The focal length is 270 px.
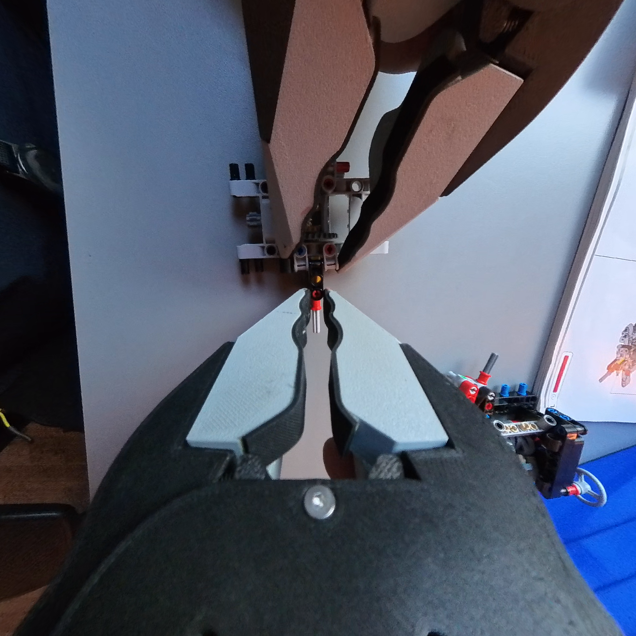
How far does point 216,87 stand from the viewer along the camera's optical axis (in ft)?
0.467

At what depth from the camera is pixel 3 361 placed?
210mm

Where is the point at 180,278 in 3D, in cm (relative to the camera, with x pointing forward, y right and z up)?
(16.1, -8.3, 2.4)

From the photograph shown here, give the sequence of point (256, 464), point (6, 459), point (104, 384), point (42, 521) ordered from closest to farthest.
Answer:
point (256, 464)
point (104, 384)
point (42, 521)
point (6, 459)

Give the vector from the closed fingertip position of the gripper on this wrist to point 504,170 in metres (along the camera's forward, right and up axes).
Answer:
(0.020, 0.121, 0.082)

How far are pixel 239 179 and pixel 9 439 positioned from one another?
490 mm

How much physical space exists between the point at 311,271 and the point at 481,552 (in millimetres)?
127

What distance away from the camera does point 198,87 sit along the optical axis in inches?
5.55

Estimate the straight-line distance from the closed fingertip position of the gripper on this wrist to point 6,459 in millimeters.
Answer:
1315

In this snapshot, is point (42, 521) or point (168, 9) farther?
point (42, 521)

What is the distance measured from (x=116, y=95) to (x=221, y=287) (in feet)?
0.355

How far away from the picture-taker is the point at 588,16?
0.069 m

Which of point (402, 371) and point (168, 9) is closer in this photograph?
point (402, 371)

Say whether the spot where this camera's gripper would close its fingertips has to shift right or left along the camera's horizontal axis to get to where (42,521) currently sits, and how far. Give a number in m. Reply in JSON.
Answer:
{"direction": "left", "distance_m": 0.223}

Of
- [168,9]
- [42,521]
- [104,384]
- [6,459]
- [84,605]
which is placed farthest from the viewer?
[6,459]

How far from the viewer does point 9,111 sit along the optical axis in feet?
0.523

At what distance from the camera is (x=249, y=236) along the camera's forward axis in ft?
0.529

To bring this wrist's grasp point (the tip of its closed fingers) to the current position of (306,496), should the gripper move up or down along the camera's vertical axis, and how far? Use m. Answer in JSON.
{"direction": "down", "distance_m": 0.048}

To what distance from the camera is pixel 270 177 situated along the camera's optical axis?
10.3cm

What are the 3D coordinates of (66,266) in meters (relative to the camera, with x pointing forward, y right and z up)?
(0.198, -0.187, 0.038)

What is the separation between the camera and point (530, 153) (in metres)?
0.173

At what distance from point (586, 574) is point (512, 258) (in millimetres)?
208

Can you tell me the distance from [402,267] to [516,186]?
3.59 inches

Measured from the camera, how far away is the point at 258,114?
83 mm

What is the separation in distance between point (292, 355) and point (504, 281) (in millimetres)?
179

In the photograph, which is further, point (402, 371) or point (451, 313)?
point (451, 313)

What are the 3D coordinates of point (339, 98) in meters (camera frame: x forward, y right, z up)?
(0.080, 0.006, 0.066)
